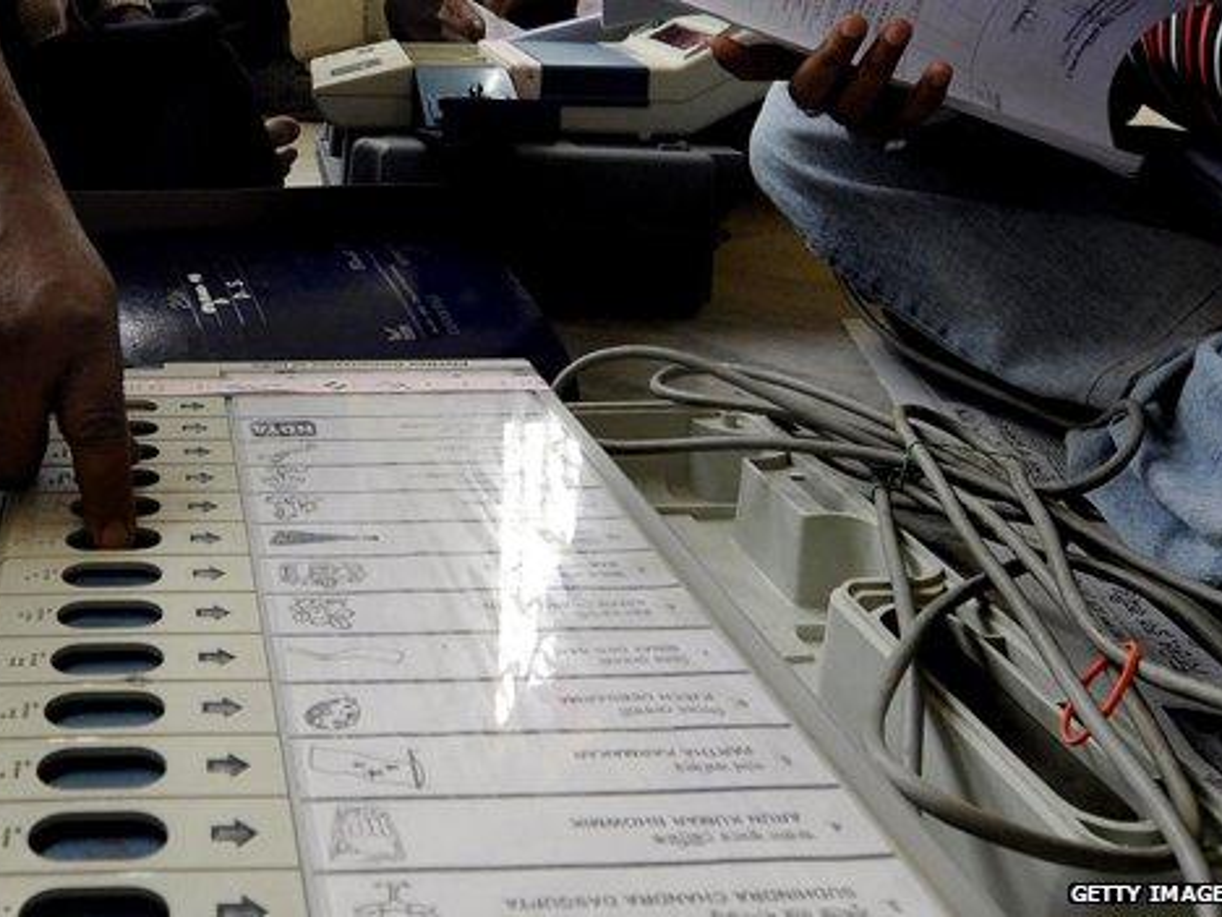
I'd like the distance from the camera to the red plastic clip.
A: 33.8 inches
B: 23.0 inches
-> B
